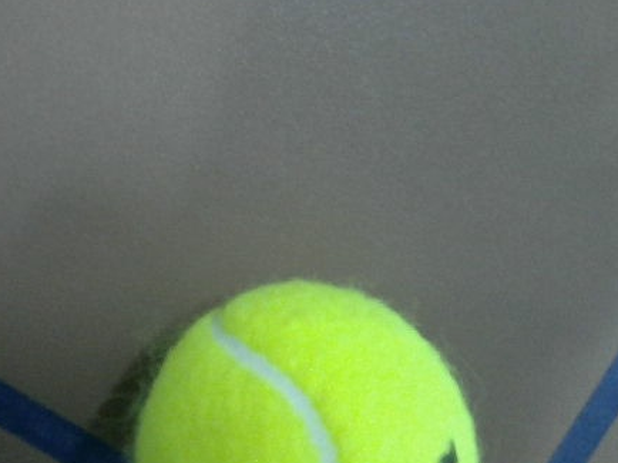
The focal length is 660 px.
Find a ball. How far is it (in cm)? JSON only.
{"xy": [302, 383], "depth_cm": 11.2}
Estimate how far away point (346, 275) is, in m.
0.167
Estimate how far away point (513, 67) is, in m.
0.170
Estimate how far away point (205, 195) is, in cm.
16.2
